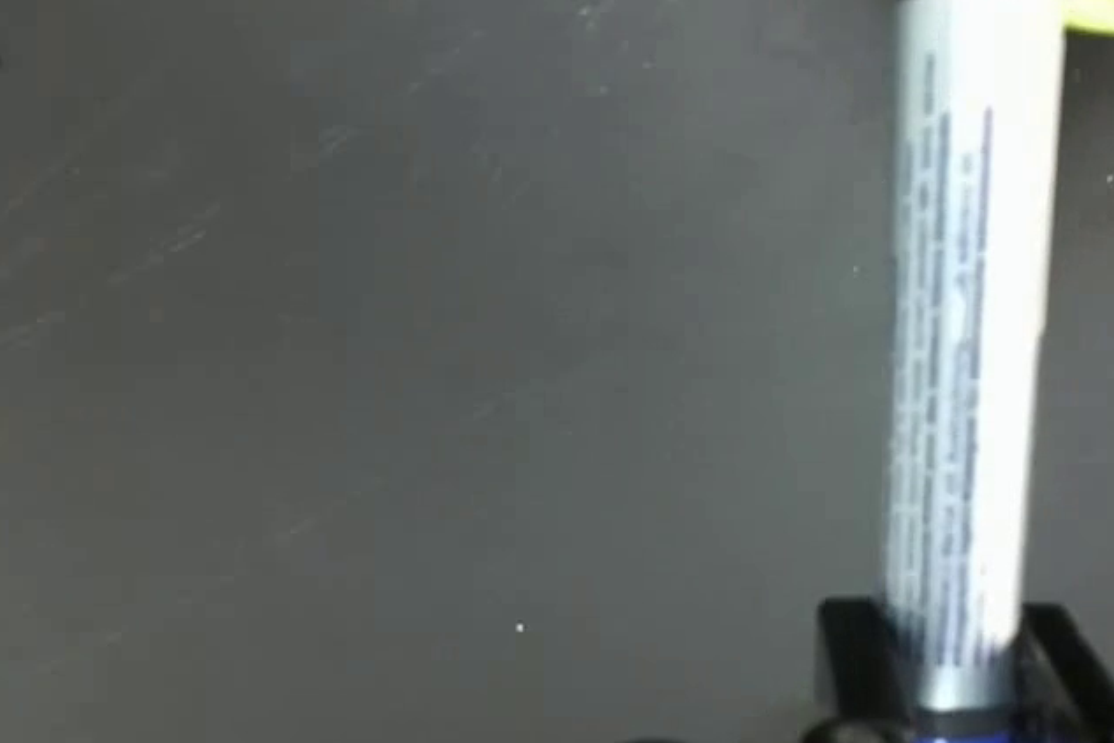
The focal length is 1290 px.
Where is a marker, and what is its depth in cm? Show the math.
Location: (982, 2)
Endpoints: (897, 315), (1044, 319)
Size in the image = sqrt((1044 - 897)^2 + (319 - 315)^2) = 147 px
Physical size ≈ 1.7 cm
Distance from the camera = focal length * physical size / size in the image = 1290 * 1.7 / 147 = 14.9 cm
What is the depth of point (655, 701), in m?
0.382
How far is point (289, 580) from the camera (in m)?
0.381
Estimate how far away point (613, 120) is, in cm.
27.6
